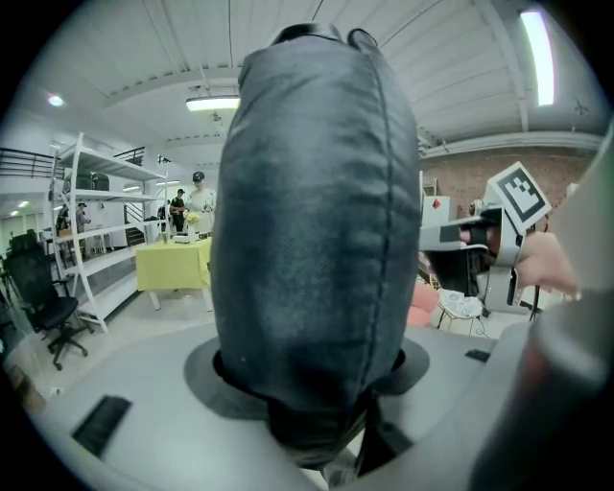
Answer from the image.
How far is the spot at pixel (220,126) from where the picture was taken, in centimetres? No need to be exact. roughly 179 cm
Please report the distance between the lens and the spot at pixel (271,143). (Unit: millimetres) roughly 48 mm
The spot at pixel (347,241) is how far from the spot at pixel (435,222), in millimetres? roughly 2940 mm
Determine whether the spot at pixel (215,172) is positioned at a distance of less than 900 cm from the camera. yep
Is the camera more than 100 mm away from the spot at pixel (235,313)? nope
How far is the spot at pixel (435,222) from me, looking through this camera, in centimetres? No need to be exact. roughly 200 cm
